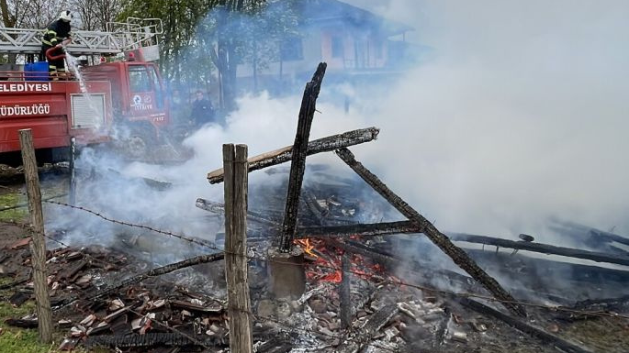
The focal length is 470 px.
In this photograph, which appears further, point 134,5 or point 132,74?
point 134,5

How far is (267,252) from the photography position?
5.48 metres

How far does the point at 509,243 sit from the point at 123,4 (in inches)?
876

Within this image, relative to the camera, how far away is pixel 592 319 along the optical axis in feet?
18.2

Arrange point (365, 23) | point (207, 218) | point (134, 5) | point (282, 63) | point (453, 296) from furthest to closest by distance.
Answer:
point (365, 23), point (282, 63), point (134, 5), point (207, 218), point (453, 296)

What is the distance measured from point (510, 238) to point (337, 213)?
2564mm

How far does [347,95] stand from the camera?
49.6 ft

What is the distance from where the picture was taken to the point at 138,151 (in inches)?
463

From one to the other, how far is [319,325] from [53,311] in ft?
9.72

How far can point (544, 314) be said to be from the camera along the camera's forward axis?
5.48 m

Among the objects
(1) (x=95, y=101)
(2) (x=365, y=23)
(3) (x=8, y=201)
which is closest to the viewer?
(3) (x=8, y=201)

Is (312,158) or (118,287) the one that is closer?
(118,287)

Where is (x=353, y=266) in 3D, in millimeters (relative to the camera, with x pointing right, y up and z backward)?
(418, -1080, -6191)

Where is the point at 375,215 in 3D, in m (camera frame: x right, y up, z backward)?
(0.86, -0.56, -7.60)

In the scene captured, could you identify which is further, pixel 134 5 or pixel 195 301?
pixel 134 5

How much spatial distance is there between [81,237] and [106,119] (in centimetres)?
556

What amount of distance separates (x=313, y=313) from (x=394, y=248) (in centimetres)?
189

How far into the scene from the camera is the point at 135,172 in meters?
9.55

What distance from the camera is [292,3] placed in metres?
20.0

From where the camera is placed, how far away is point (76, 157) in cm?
1119

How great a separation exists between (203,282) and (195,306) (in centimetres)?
77

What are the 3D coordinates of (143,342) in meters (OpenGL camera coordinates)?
(-1.65, -1.55, -4.50)

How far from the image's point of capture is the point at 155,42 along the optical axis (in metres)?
19.2
